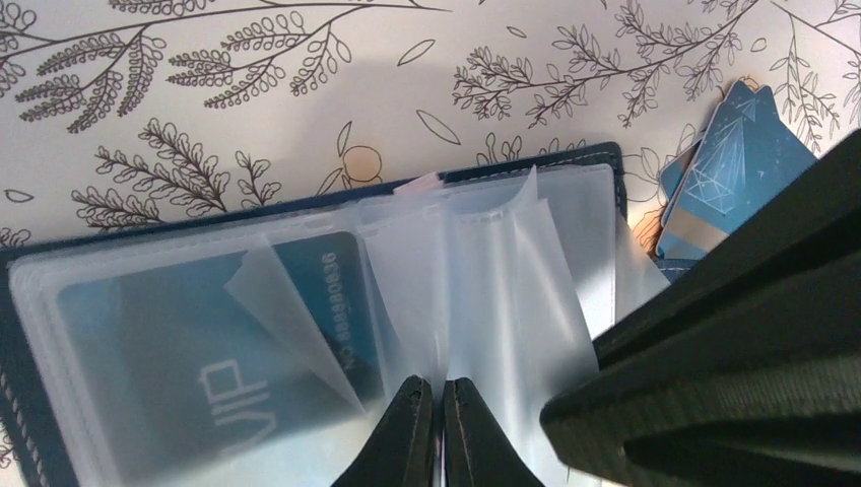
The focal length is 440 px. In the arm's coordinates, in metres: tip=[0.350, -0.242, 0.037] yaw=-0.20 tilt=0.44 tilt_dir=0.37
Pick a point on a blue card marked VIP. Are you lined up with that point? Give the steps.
Blue card marked VIP: pixel (203, 376)
Spot straight below the gripper: (440, 401)
Gap right in the image ≈ -0.047 m
Gap up in the image ≈ 0.007 m
Image right, in the arm's axes = (cos(yaw), sin(yaw)) = (cos(-0.20), sin(-0.20)) = (0.980, -0.199)
Image up, in the arm's axes = (-sin(yaw), cos(yaw)) = (0.199, 0.980)
Move = gap right × image right + gap up × image up = -0.047 × (0.980, -0.199) + 0.007 × (0.199, 0.980) = (-0.045, 0.016) m
New position = tip + move = (0.350, -0.242) + (-0.045, 0.016) = (0.305, -0.226) m
Distance to move = √((-0.045)² + 0.016²) = 0.048 m
Lined up (within 0.02 m)? 0.048 ≥ 0.02, so no
